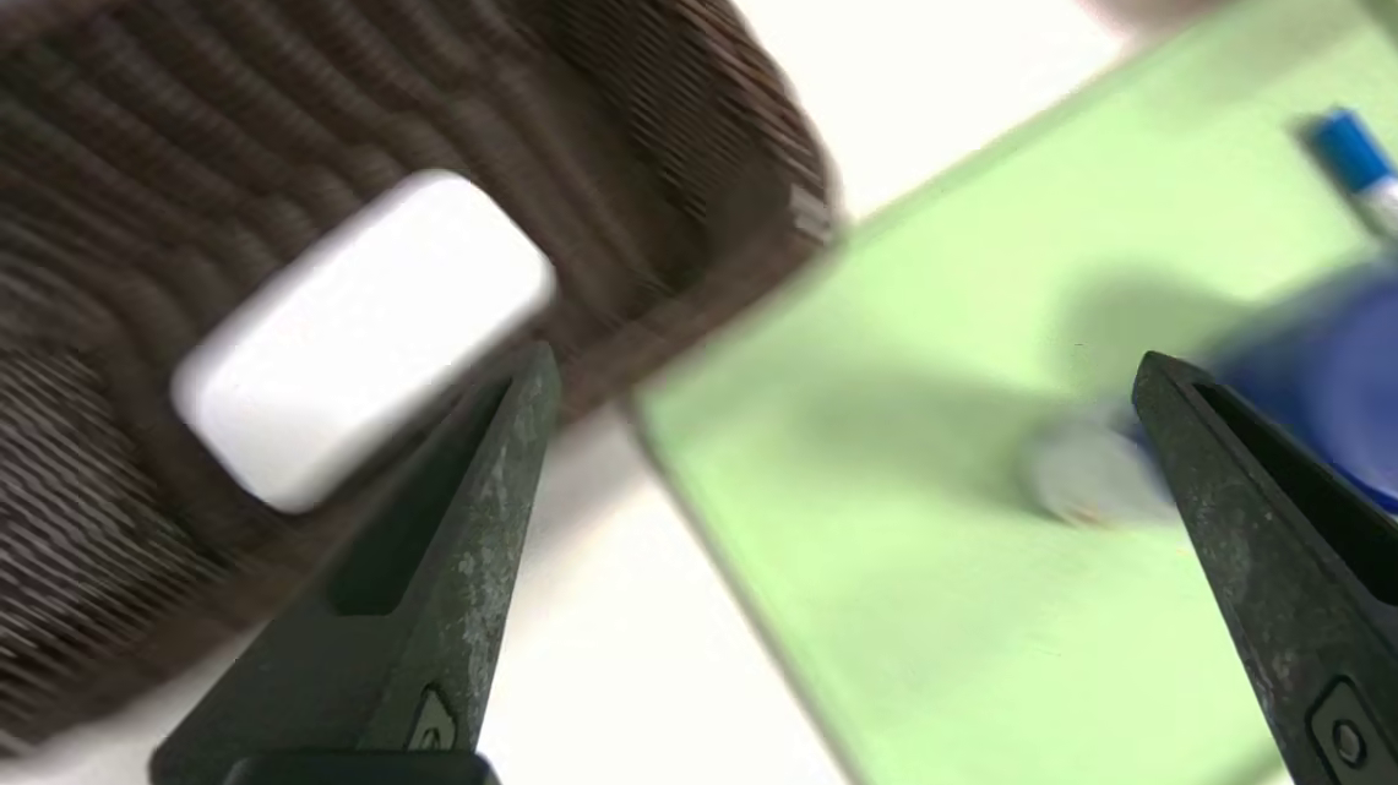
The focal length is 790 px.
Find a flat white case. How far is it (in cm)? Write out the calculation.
Location: (368, 333)
Edges: (218, 457), (507, 217)
Span in pixels = √((507 − 218)² + (457 − 217)²) = 376 px
Physical span ≈ 13.2 cm
Depth = focal length × physical span / span in pixels = 790 × 13.2 / 376 = 27.7 cm
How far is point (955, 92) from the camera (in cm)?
35.2
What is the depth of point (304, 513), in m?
0.286
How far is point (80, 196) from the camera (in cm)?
28.8
